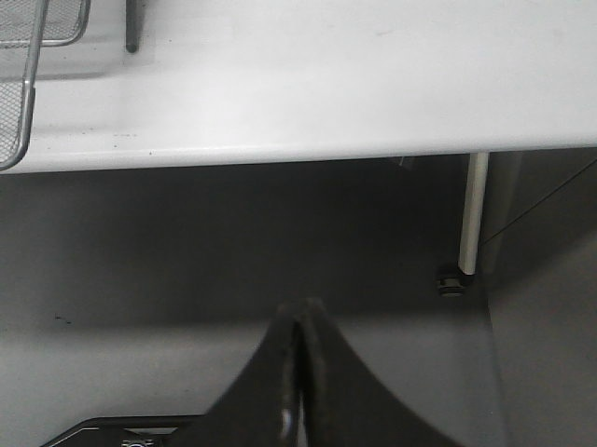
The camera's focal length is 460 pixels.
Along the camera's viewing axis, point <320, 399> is 7.3 cm out.
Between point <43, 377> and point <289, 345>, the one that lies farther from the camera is point <43, 377>.
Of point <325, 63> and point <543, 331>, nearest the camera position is point <325, 63>.
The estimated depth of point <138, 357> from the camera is 99.7 cm.
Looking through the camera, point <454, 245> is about 108.6 cm away.
